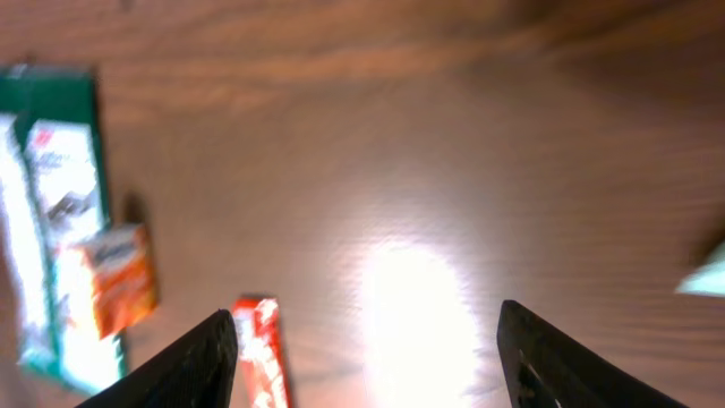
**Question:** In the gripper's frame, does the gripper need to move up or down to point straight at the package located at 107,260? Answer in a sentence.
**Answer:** You'd move down.

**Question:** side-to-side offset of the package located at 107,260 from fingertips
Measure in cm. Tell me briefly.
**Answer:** Just about 18.2 cm to the left.

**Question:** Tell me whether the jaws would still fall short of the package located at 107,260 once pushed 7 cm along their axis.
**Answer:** yes

